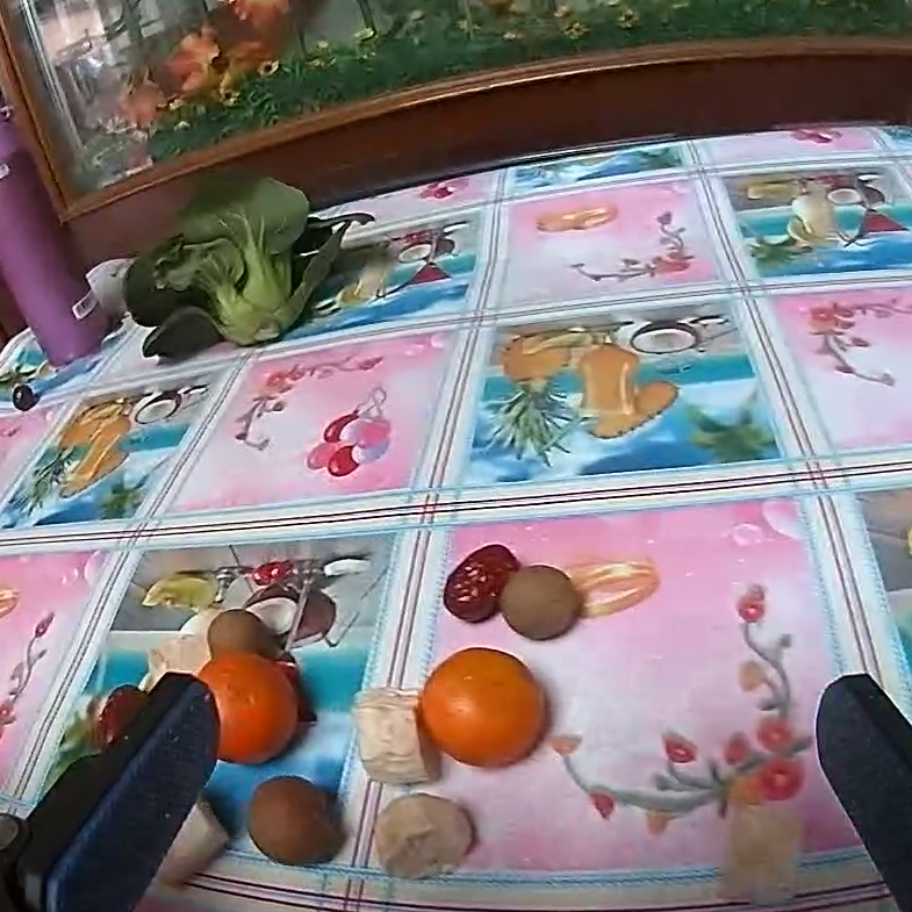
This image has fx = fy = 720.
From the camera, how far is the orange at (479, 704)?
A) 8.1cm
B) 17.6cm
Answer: B)
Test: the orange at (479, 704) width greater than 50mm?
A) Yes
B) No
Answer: B)
